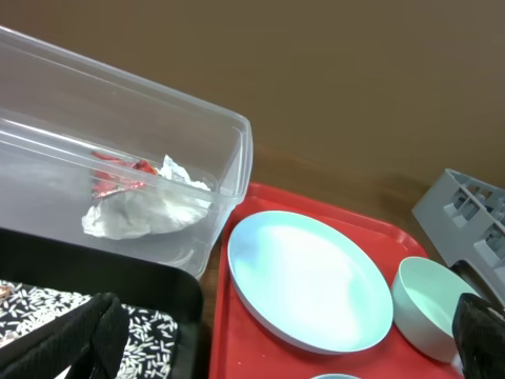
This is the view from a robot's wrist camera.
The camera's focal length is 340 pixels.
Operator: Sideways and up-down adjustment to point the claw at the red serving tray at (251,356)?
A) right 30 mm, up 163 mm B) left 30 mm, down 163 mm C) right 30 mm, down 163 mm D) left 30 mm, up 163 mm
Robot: B) left 30 mm, down 163 mm
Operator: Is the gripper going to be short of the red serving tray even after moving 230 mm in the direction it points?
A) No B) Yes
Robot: A) No
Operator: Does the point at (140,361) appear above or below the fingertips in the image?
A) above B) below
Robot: B) below
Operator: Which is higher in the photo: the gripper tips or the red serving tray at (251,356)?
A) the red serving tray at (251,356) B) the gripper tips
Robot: B) the gripper tips
